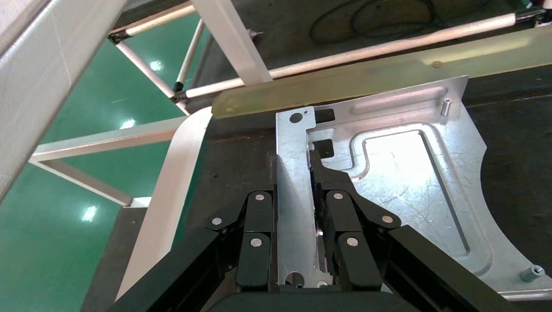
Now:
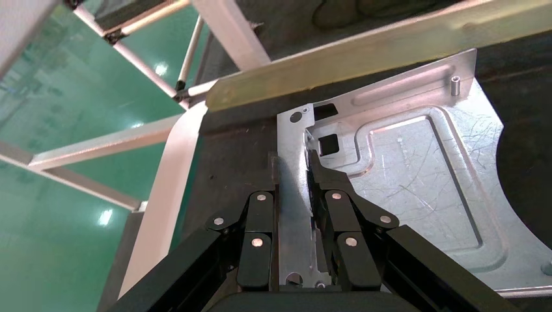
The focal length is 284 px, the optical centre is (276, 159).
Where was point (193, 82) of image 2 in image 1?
[190, 83]
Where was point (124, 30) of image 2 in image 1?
[128, 31]
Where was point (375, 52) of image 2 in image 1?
[362, 78]
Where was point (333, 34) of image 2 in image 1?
[329, 48]
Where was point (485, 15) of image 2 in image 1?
[452, 55]
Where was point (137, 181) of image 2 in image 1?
[130, 178]
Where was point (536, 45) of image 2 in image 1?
[488, 85]
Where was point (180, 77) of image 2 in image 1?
[179, 79]
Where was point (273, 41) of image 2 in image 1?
[270, 51]
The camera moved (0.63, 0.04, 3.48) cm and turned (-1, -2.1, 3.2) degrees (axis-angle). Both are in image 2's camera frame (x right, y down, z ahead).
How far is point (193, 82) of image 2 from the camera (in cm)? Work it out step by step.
Same point in image 1: (190, 83)
Lens distortion: small
Corrected for the turn = (190, 83) rotated by (1, 2.1, -3.2) degrees = (197, 83)
Disparity in x = 197 - 193 = 4 px, too small to triangulate
Depth by eye ≈ 108.7 cm
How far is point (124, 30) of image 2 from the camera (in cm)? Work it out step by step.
Same point in image 1: (128, 31)
Lens distortion: small
Corrected for the turn = (128, 31) rotated by (1, 2.1, -3.2) degrees = (133, 36)
Disparity in x = 133 - 124 = 9 px, too small to triangulate
Depth by eye ≈ 76.5 cm
